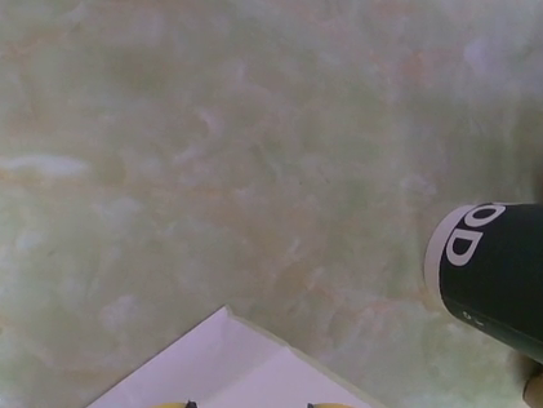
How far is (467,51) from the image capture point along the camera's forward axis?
0.270m

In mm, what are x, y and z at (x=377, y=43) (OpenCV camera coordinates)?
(49, -74, 242)

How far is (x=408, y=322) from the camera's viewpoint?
0.274 metres

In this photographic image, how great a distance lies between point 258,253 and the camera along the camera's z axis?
0.224m

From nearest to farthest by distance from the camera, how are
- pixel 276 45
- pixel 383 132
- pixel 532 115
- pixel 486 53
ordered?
1. pixel 276 45
2. pixel 383 132
3. pixel 486 53
4. pixel 532 115

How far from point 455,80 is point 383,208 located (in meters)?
0.077

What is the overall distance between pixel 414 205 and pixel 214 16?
0.137 metres

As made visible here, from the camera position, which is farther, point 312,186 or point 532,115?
point 532,115

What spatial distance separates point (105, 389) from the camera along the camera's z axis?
196mm

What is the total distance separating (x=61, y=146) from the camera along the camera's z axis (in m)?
0.179

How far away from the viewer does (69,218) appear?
0.183m

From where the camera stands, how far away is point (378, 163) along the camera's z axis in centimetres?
25.0

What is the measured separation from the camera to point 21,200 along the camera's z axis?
17.4 cm

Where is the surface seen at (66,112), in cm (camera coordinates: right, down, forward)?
(-7.3, -3.2, 17.9)

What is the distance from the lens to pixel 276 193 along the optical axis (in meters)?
0.225

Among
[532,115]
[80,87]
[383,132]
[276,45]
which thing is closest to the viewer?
[80,87]

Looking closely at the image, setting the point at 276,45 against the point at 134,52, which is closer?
the point at 134,52

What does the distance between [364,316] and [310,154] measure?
9.0cm

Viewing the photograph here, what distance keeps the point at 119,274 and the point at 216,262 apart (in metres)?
0.041

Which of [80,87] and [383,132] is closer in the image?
[80,87]

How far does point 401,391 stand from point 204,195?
0.534 feet

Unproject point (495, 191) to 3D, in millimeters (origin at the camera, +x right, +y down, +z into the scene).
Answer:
(127, -7, 294)

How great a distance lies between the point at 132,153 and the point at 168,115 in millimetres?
20
